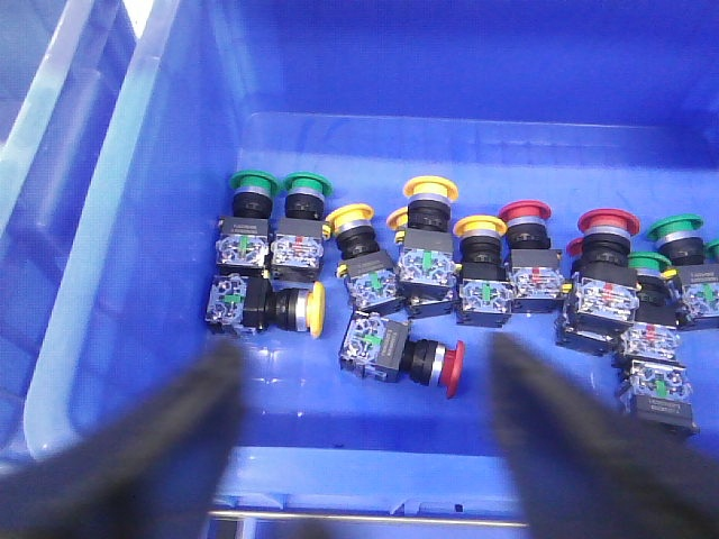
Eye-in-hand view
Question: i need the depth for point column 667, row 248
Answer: 15.6 in

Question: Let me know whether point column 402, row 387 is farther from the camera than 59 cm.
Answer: no

